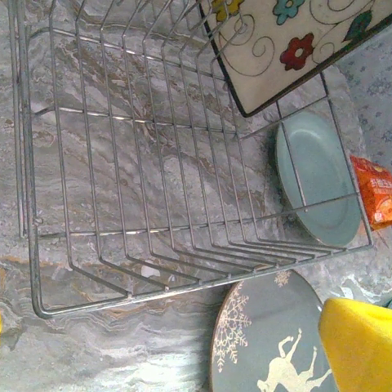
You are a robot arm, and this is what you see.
1. Am I, at my fingertips, closer than 30 inches to the deer plate near (270, 344)? Write 1 for yes and 0 for no.
1
